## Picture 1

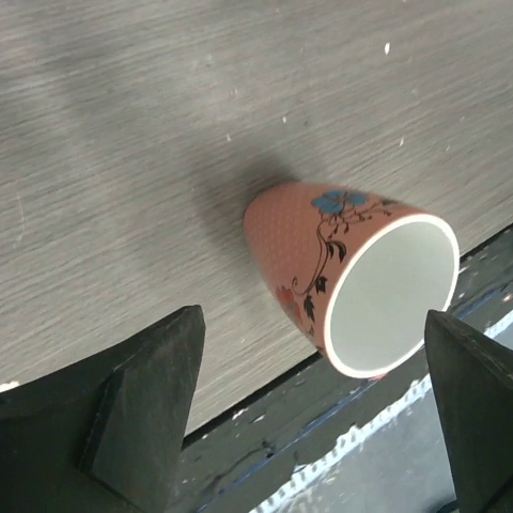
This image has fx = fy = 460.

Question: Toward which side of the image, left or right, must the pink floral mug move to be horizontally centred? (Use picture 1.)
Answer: Left

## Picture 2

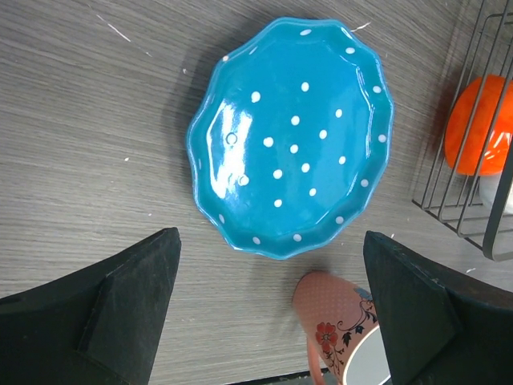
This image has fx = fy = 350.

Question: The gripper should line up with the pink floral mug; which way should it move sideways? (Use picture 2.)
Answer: Right

